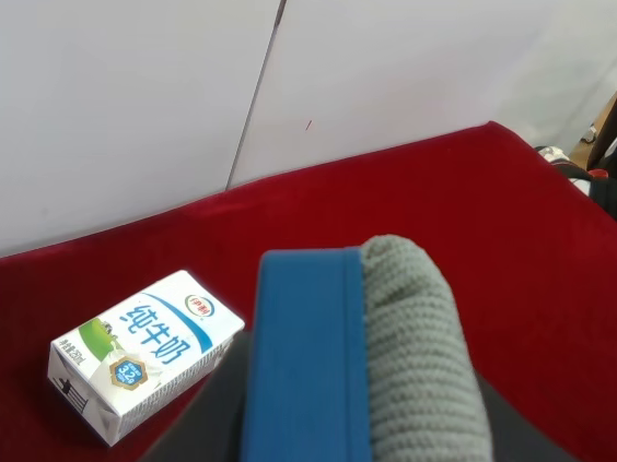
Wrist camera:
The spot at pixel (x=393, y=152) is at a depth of 29.1 inches.
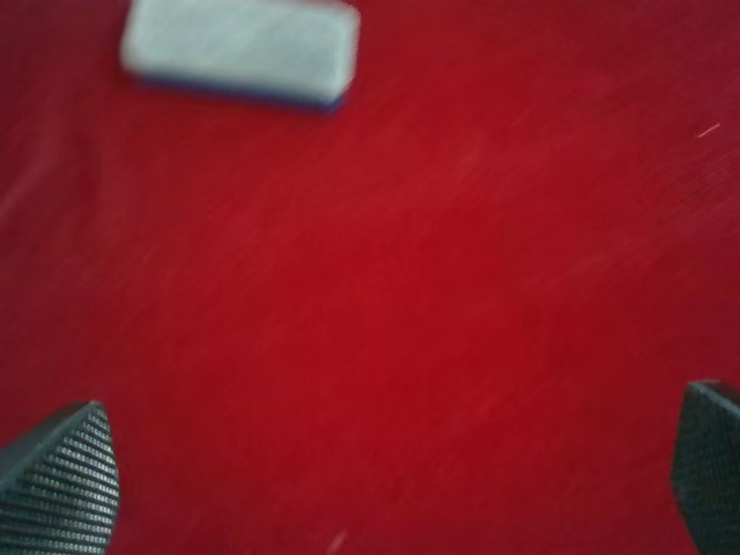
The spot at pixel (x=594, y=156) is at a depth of 15.7 inches.
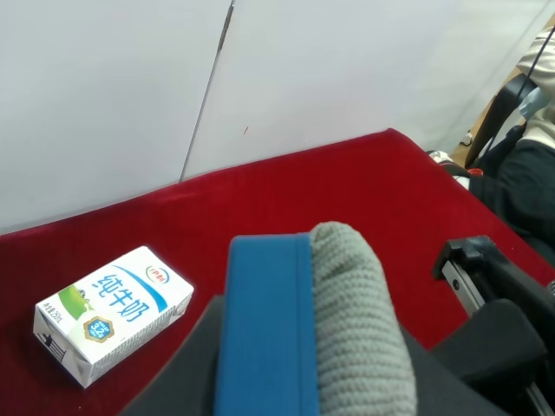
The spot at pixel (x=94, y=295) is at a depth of 16.2 inches.
